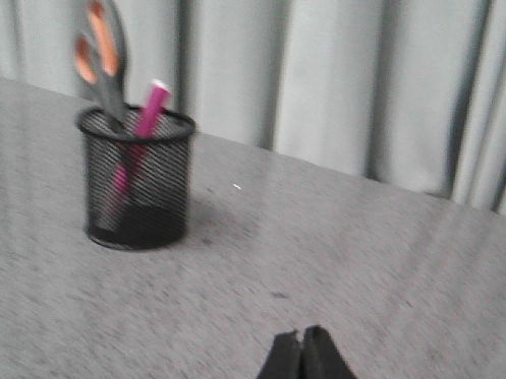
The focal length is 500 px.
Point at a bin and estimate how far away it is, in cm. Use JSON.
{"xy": [136, 178], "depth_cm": 38.6}
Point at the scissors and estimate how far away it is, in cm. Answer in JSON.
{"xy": [101, 56], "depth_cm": 38.3}
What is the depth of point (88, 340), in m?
0.300
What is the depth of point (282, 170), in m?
0.617
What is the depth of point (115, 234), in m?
0.398
